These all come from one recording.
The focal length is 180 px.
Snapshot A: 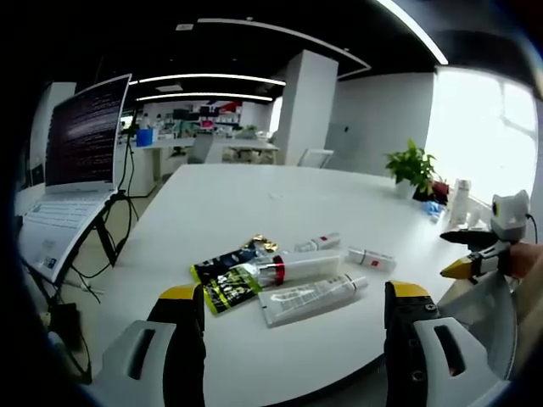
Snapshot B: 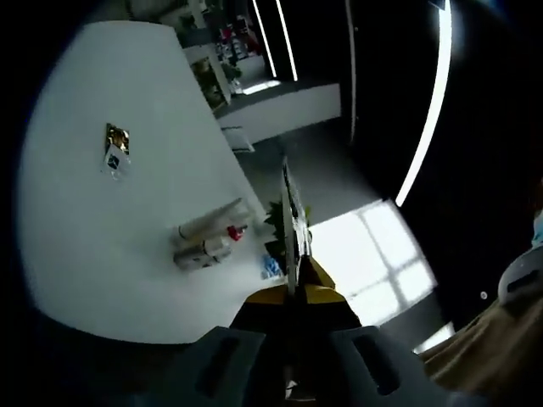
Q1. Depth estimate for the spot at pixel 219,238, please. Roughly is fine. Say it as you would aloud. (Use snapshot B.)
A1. Thirty centimetres.

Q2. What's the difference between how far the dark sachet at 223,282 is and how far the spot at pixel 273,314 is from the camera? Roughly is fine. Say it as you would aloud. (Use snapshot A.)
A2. Four centimetres.

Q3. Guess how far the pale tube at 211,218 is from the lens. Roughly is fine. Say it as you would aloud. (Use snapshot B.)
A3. Thirty centimetres.

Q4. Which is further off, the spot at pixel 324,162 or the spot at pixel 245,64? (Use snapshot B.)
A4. The spot at pixel 245,64.

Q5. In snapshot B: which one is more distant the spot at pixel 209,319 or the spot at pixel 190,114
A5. The spot at pixel 190,114.

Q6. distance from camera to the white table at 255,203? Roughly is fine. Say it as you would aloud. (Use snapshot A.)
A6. Fifty-nine centimetres.

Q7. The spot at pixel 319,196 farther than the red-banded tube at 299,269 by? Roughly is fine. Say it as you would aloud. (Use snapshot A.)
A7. Forty-five centimetres.

